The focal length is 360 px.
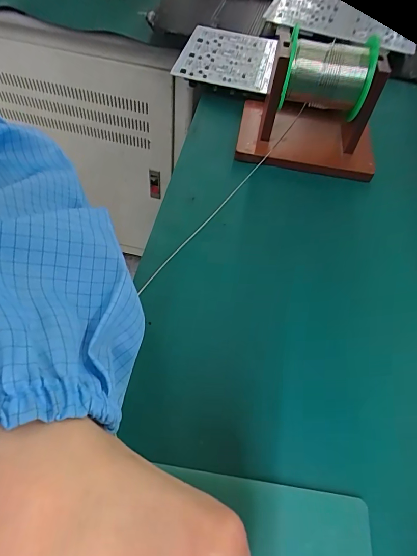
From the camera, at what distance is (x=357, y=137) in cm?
35.0

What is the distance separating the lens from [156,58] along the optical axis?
1.978ft

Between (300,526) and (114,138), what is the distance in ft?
2.566

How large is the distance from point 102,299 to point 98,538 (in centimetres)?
9.2

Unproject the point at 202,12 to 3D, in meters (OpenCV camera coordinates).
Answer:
(-0.007, -0.311, 0.432)

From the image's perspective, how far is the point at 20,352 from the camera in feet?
0.373

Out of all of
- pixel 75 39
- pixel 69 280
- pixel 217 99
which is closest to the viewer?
pixel 69 280

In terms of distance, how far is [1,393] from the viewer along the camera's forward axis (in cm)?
10.6

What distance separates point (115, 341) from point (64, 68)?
2.309 feet

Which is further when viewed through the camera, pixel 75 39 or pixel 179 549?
pixel 75 39

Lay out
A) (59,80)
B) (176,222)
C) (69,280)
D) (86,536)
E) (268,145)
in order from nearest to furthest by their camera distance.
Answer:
(86,536) → (69,280) → (176,222) → (268,145) → (59,80)

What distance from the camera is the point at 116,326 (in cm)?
15.7

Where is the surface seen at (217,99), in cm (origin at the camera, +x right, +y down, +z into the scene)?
(1.0, -20.3, 41.6)

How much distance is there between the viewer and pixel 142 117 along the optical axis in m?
0.736

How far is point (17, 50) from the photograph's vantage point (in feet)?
2.252

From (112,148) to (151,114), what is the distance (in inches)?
5.66

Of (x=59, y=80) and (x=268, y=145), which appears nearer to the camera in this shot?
(x=268, y=145)

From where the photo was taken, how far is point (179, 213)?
31.9 cm

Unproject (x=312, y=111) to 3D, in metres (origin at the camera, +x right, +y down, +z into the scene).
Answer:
(0.105, -0.169, 0.372)

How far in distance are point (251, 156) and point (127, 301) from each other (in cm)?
25.3

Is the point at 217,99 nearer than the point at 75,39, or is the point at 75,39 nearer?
the point at 217,99

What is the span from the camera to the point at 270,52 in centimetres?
44.3

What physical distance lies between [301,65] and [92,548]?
356 mm
